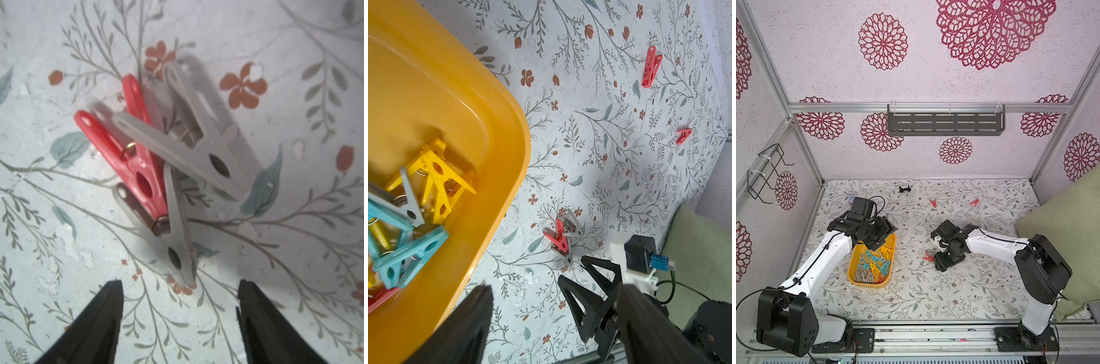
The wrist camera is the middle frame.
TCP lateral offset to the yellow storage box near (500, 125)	left 2 in
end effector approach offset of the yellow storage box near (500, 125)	5 in
